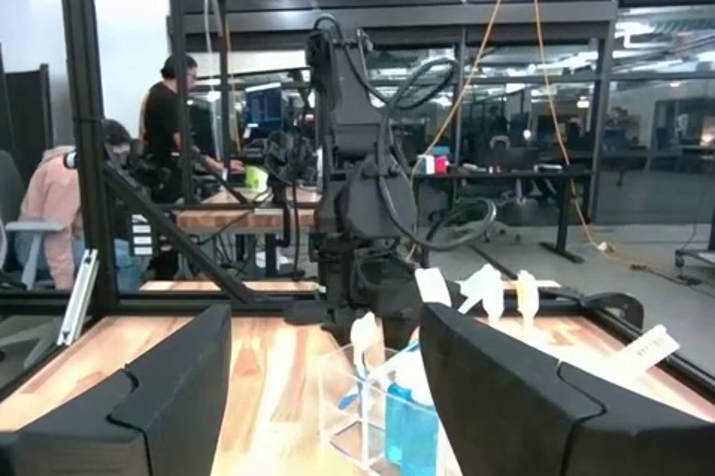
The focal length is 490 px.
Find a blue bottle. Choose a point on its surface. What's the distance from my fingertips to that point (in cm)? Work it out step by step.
Where the fingertips would meet: at (336, 331), depth ≈ 10.9 cm
Blue bottle: at (400, 390), depth ≈ 39.7 cm
Ahead = object depth - fingertip depth = 39.7 - 10.9 = 28.8 cm
Right of the fingertips ≈ 8.1 cm
Down from the fingertips ≈ 9.7 cm
Distance = sqrt(ahead^2 + right^2 + down^2) = sqrt(28.8^2 + 8.1^2 + 9.7^2) = 31.5 cm
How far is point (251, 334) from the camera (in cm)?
68.1
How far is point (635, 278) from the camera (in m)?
3.38
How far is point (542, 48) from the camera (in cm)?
390.5
